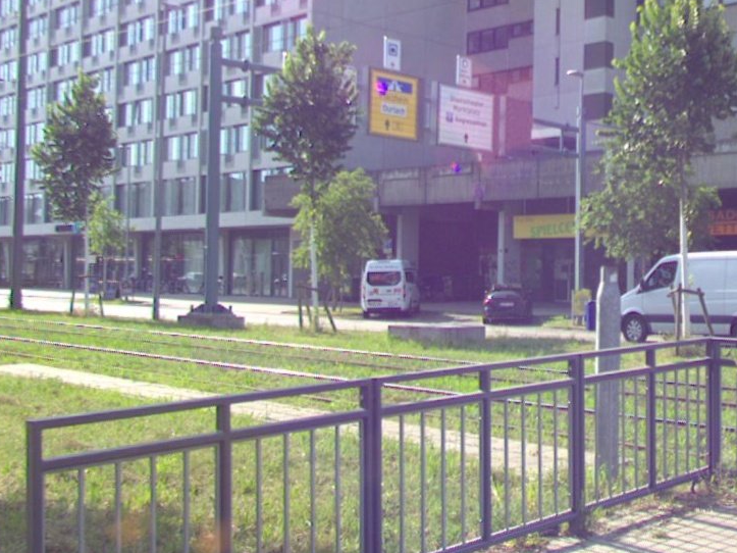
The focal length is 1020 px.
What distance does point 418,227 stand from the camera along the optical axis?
2091 inches

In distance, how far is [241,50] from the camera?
64.7 m

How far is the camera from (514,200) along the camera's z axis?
44261 millimetres

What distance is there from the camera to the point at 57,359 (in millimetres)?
18168

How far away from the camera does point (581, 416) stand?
10.5 meters

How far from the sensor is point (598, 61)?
53.9 m

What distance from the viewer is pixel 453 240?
64.8 meters

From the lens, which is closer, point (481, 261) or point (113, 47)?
point (481, 261)

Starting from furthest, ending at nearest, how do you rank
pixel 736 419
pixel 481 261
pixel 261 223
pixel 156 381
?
1. pixel 261 223
2. pixel 481 261
3. pixel 156 381
4. pixel 736 419

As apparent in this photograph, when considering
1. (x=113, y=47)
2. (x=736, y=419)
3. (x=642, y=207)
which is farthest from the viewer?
(x=113, y=47)

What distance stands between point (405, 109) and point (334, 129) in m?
6.45

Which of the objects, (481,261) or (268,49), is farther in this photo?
(268,49)

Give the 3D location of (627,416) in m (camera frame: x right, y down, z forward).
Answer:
(2.65, 1.40, 10.17)

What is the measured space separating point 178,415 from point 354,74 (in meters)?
19.5

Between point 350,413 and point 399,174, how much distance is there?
40537 millimetres

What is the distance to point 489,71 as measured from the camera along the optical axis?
2504 inches

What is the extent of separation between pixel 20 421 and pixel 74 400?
177cm

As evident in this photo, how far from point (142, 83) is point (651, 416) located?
220ft

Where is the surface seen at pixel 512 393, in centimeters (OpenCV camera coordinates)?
(179, 141, 1252)

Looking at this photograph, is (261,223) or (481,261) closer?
(481,261)

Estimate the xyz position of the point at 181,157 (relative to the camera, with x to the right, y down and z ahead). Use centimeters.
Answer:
(-1182, -756, 6874)

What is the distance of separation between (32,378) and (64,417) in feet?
14.8

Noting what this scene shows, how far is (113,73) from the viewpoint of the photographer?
7655 centimetres
